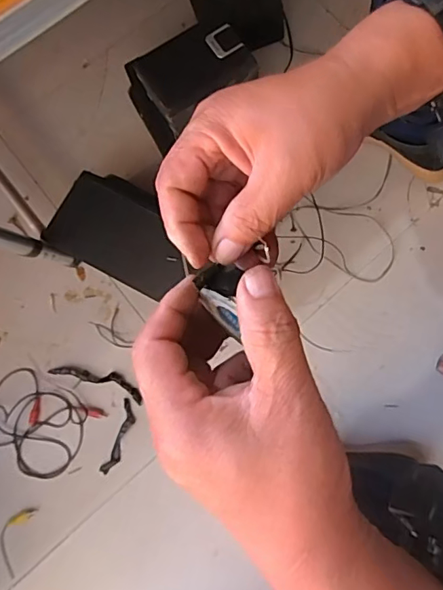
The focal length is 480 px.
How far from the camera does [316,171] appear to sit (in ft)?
0.739

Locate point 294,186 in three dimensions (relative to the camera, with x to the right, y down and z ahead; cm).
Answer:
(3.6, -5.4, 22.7)

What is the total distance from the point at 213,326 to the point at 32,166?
0.695 meters

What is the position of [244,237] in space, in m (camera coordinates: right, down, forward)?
(0.013, -0.031, 0.247)

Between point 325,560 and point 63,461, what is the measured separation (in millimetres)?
683

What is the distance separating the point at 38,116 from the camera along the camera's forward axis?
2.796 feet

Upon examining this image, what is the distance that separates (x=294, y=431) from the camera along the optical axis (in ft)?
0.699

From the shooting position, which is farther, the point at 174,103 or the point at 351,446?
the point at 351,446

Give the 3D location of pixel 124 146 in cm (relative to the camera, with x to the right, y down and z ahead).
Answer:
(-16.8, -26.5, 83.5)

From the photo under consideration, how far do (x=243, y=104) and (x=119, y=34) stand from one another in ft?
2.392

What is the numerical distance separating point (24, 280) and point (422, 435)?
2.203 ft

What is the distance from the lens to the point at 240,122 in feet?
0.742

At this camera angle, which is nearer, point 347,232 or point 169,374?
point 169,374

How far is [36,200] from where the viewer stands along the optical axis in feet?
2.777

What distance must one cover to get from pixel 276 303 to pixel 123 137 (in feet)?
2.305

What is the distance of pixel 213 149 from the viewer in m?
0.236

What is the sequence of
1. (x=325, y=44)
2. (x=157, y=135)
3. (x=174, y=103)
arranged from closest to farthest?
(x=174, y=103) < (x=157, y=135) < (x=325, y=44)

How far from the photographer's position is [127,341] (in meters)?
0.815

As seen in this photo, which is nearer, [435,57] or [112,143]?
[435,57]

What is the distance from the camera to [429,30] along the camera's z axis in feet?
0.713

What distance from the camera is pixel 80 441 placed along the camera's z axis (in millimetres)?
822

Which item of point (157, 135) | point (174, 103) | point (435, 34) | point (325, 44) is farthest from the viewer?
point (325, 44)

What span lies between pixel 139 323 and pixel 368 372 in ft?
1.223
